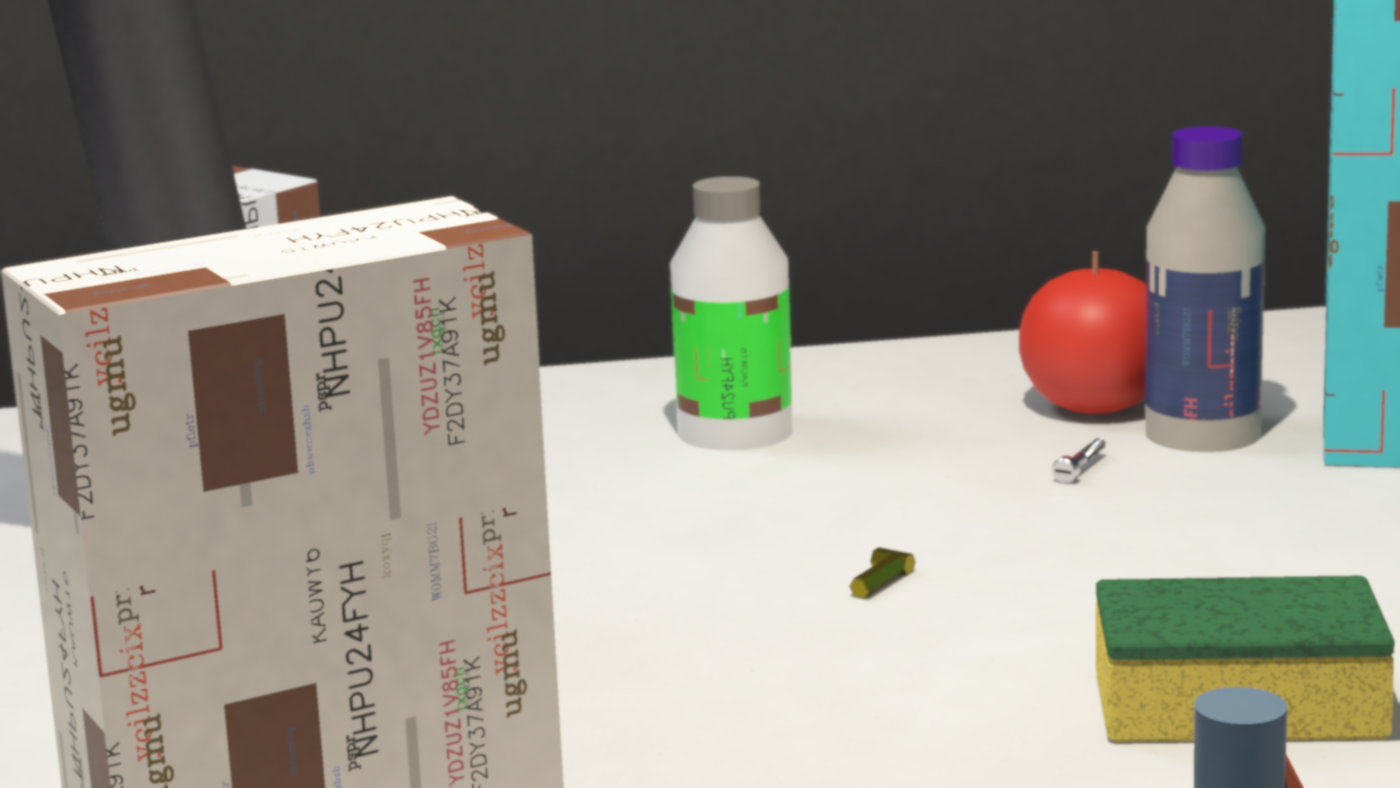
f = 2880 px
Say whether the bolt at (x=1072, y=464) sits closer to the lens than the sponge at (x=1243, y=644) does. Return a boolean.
False
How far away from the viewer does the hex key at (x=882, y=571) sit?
Approximately 1.14m
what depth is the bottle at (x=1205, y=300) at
Approximately 1.27m
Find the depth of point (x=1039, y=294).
Approximately 1.34m
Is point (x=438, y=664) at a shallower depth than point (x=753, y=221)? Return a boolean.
True
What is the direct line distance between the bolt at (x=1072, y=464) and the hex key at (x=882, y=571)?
Approximately 0.15m
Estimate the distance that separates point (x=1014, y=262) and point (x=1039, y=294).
Approximately 0.25m
